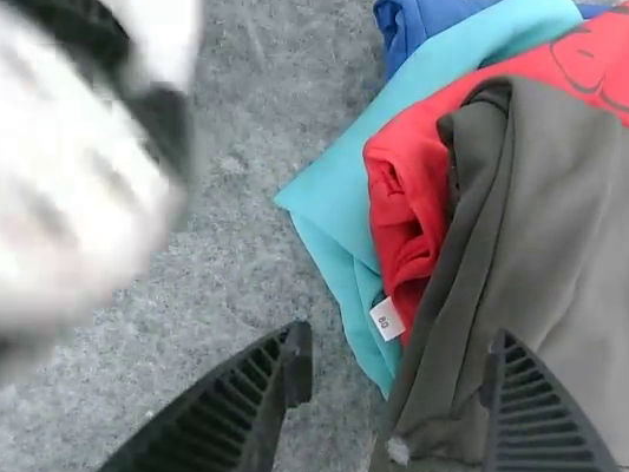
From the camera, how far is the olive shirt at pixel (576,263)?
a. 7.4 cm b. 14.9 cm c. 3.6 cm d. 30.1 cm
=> b.
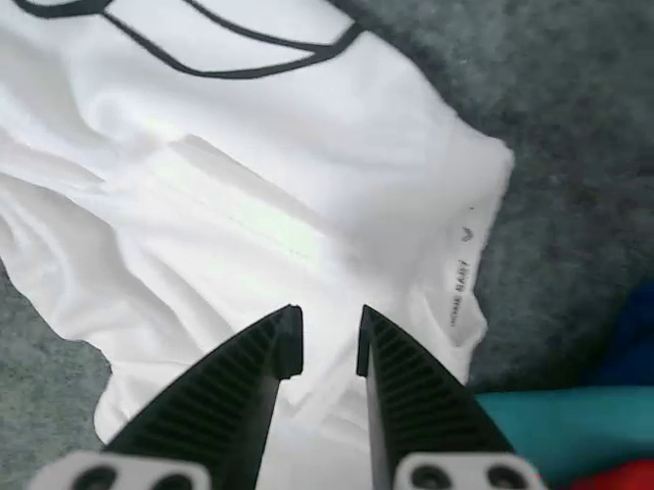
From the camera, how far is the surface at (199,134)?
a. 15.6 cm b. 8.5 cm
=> a.
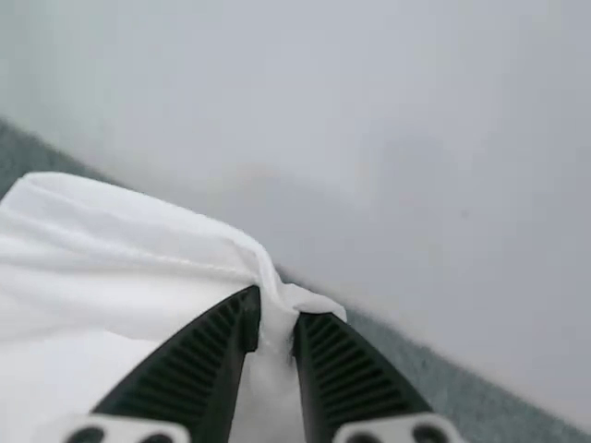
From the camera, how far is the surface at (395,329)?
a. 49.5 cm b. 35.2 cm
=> b.
